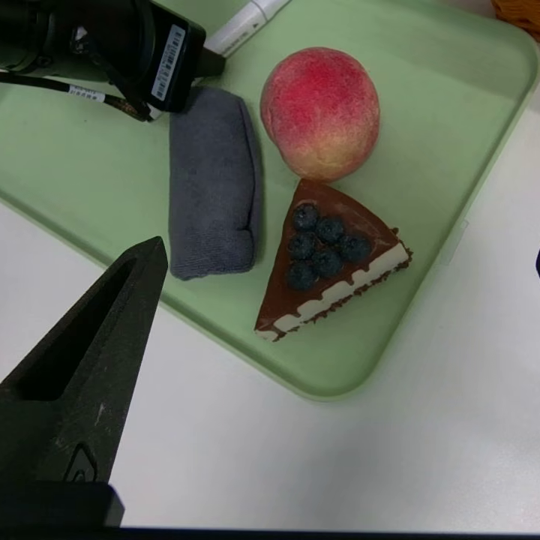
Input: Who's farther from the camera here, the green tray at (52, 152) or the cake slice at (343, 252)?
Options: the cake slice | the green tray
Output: the green tray
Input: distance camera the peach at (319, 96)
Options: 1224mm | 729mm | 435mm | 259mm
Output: 259mm
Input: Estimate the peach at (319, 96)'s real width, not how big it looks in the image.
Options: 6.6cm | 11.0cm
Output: 6.6cm
